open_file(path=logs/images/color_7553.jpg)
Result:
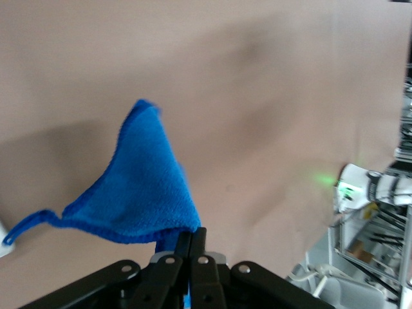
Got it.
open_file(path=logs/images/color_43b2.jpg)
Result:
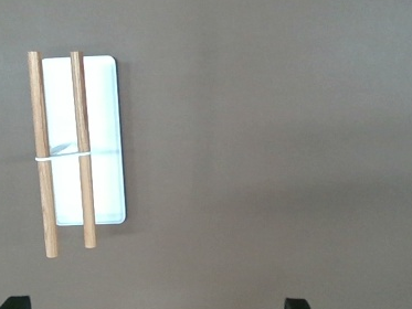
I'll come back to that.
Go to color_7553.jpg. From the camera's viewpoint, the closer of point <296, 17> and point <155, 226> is point <155, 226>.
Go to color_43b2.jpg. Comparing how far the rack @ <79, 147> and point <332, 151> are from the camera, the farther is point <332, 151>.
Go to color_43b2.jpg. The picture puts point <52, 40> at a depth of 589 millimetres.
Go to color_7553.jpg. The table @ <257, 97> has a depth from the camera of 677 millimetres.
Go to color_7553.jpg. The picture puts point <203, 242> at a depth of 141 millimetres.
